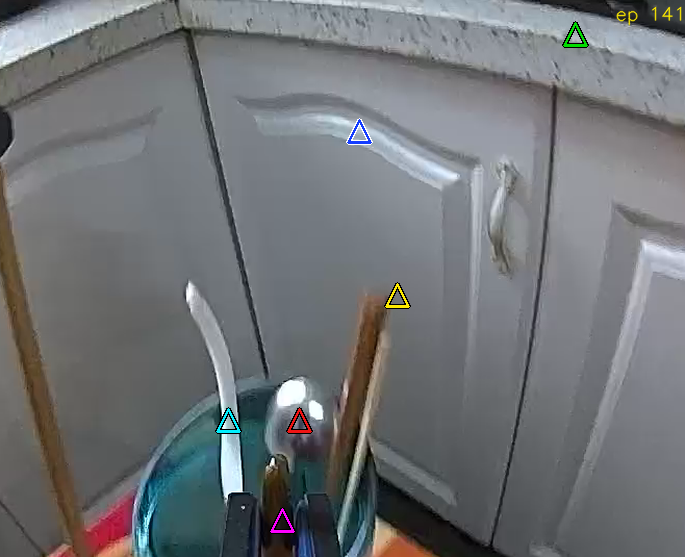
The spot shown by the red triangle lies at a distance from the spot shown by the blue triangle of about 38.1 centimeters.
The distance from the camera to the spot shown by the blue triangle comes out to 62.5 centimeters.
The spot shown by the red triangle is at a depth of 31.3 centimeters.
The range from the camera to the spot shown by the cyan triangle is 30.9 centimeters.
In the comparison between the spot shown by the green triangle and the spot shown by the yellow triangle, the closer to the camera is the spot shown by the green triangle.
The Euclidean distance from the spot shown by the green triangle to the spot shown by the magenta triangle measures 40.7 centimeters.
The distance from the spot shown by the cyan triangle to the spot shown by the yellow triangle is 43.3 centimeters.
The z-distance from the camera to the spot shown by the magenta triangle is 11.7 centimeters.
